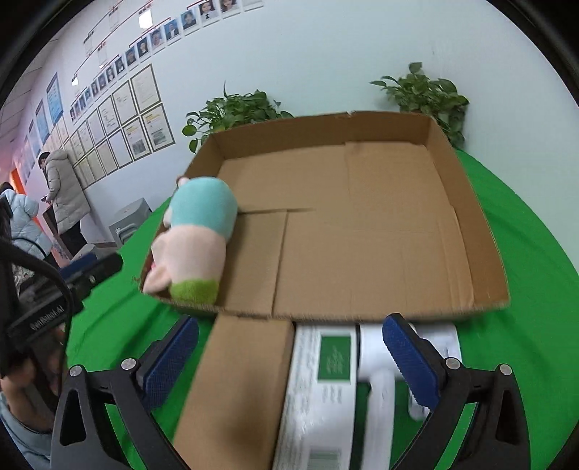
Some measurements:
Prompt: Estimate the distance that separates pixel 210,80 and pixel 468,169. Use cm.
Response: around 138.4 cm

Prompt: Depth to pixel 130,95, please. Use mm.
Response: around 1048 mm

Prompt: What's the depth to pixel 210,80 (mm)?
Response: around 978 mm

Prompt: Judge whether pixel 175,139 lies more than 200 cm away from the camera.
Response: no

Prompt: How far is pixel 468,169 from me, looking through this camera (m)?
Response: around 0.491 m

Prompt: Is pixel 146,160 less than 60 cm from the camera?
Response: no

